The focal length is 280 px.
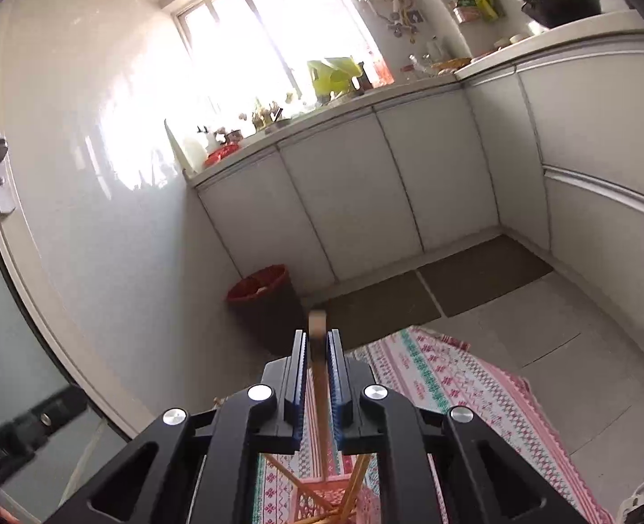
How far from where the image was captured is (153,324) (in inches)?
25.16

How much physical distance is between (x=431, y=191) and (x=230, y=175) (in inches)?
32.09

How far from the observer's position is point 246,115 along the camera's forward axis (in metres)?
1.47

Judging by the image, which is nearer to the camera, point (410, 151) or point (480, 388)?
point (480, 388)

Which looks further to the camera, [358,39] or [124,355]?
[358,39]

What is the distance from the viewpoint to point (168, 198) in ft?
2.88

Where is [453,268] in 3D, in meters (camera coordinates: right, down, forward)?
(0.559, 0.026, 1.084)

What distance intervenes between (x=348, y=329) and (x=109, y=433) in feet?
2.87

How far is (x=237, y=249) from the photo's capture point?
3.849 ft

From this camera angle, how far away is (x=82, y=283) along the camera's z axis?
0.45 meters

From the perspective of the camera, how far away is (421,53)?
3.945ft

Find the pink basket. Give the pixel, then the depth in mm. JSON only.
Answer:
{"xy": [335, 504], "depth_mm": 214}

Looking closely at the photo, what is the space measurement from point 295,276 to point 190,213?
52.7 cm

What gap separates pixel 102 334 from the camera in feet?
1.53

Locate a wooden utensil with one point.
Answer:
(320,406)

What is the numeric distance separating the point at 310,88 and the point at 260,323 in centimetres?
135.5

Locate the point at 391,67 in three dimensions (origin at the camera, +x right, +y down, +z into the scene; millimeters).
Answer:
(405, -1127, 1275)

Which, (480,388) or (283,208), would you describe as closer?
(480,388)

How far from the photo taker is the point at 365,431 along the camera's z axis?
0.213ft
